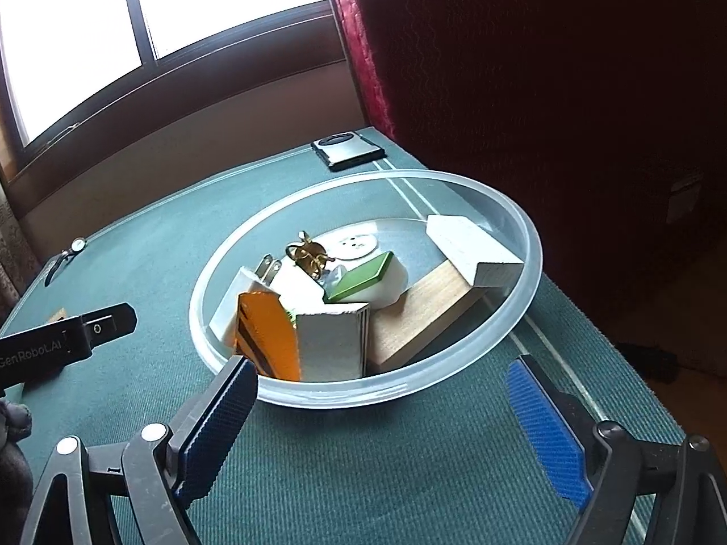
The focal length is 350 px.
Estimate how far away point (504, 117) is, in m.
0.522
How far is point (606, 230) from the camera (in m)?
0.709
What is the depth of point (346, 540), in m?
0.109
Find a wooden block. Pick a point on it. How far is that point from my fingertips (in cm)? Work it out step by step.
Where the fingertips would meet: pixel (387, 358), depth ≈ 12.9 cm
Wooden block: pixel (437, 301), depth ≈ 19.3 cm
Forward = object depth − fingertip depth = 19.3 − 12.9 = 6.4 cm
Right of the fingertips ≈ 2.8 cm
Down from the fingertips ≈ -1.4 cm
Distance = √(forward² + right² + down²) = √(6.4² + 2.8² + (-1.4)²) = 7.1 cm
